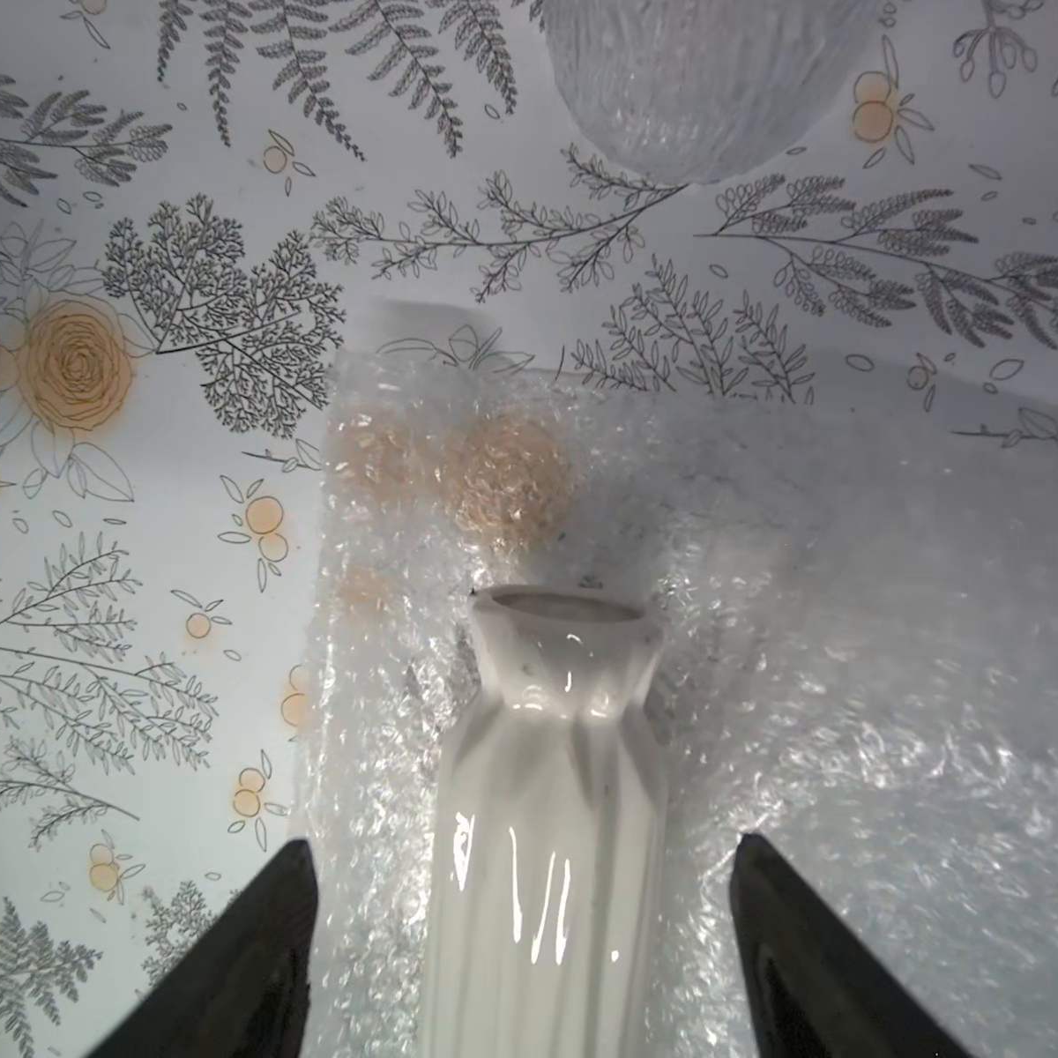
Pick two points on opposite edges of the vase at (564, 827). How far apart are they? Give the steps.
Real size ≈ 5.5 cm
Edges: (435, 818), (662, 835)
Size in the image = √((662 - 435)² + (835 - 818)²) = 228 px
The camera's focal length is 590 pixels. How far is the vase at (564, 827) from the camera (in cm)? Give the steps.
Depth = focal length · real size / size in the image = 590 · 5.5 / 228 = 14.2 cm
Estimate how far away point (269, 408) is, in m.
0.190
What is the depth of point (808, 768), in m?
0.181
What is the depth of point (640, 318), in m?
0.176
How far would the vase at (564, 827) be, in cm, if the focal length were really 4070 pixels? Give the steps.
Depth = focal length · real size / size in the image = 4070 · 5.5 / 228 = 98.2 cm
